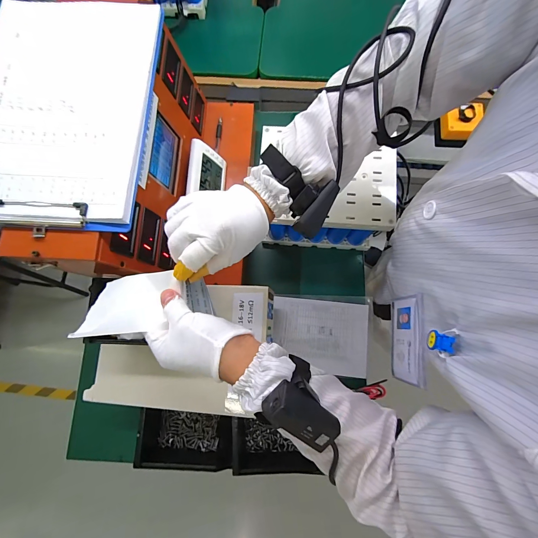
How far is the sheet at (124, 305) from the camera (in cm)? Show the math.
Edges: (68, 337), (180, 284)
True span ~ 14.2 cm
Apparent span = sqrt((180 - 68)**2 + (337 - 284)**2) = 124 px
Focal length ~ 280 px
Depth = focal length * true span / apparent span = 280 * 14.2 / 124 = 32.1 cm
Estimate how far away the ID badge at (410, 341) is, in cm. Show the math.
Edges: (407, 296), (408, 384)
True span ~ 10.2 cm
Apparent span = sqrt((408 - 407)**2 + (384 - 296)**2) = 88 px
Depth = focal length * true span / apparent span = 280 * 10.2 / 88 = 32.5 cm
